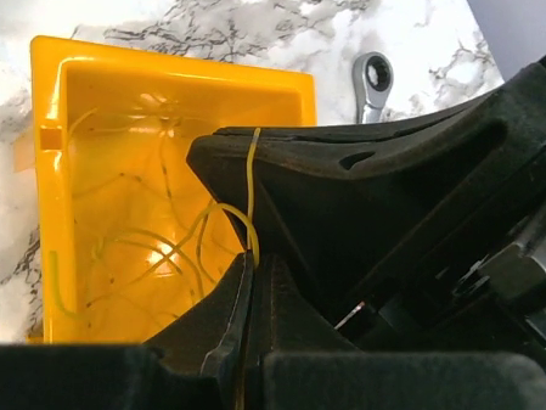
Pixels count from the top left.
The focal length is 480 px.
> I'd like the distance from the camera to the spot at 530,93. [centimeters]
The depth is 8.5 cm.
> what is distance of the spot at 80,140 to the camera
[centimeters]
It's 23.6 cm away.
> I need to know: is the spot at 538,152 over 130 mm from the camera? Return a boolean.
False
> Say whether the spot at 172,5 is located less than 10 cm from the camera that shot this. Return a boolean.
False
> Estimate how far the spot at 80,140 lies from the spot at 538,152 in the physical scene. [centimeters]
About 21.1 cm apart.
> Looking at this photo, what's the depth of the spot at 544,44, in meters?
Roughly 0.436 m from the viewpoint.
